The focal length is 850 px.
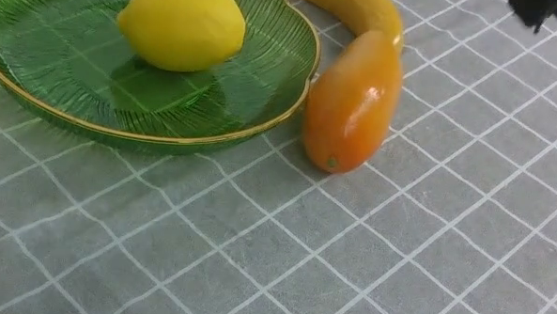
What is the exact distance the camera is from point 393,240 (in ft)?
1.920

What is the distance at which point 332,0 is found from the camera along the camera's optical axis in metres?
0.760

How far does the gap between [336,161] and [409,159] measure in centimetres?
9.4

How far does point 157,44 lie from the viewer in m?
0.611

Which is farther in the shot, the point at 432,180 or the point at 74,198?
the point at 432,180

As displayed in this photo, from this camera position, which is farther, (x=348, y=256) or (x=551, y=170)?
(x=551, y=170)

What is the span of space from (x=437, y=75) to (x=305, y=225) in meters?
0.248

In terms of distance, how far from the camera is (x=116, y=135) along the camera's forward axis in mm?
534

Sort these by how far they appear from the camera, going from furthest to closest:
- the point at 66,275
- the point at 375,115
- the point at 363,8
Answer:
the point at 363,8 > the point at 375,115 > the point at 66,275

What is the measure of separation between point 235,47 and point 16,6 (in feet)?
0.577

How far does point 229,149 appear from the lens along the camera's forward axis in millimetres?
611

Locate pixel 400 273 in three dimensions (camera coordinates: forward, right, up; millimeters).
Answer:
(563, 79, -76)

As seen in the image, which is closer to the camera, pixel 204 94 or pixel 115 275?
pixel 115 275

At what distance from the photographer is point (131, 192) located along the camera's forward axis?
1.811ft

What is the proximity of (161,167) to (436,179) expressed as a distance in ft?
0.683

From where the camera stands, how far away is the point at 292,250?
0.551 metres

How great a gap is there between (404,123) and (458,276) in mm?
160

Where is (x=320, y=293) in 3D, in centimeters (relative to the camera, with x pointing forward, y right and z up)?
(52.9, 2.6, -8.5)

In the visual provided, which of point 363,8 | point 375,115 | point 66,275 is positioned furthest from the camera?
point 363,8

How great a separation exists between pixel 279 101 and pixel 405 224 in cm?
12.7

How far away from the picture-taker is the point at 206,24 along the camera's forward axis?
1.997 ft

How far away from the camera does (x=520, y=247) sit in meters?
0.612

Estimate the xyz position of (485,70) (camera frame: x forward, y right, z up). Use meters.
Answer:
(0.785, 0.179, 0.074)
